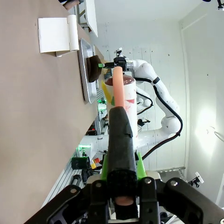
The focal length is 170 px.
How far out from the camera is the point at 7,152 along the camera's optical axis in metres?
0.25

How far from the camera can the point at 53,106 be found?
0.48m

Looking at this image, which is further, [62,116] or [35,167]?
[62,116]

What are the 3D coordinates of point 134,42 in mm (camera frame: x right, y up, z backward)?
(610, 1907, -4311)

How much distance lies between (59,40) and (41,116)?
0.711 feet

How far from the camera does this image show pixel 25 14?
1.048ft

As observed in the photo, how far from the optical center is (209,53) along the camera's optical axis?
2.72 m

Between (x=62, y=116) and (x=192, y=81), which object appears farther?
(x=192, y=81)

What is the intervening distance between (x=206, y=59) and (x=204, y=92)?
0.69m

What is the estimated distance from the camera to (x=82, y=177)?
43.24 inches

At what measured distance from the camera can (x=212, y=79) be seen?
9.002ft

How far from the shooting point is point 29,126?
1.105ft

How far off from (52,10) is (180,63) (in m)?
4.35

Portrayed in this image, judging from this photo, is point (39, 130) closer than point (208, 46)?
Yes

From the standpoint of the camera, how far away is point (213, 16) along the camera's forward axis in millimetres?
2266

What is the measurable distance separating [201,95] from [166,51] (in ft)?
5.39

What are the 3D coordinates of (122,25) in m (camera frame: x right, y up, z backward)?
(0.283, 2.390, -4.236)
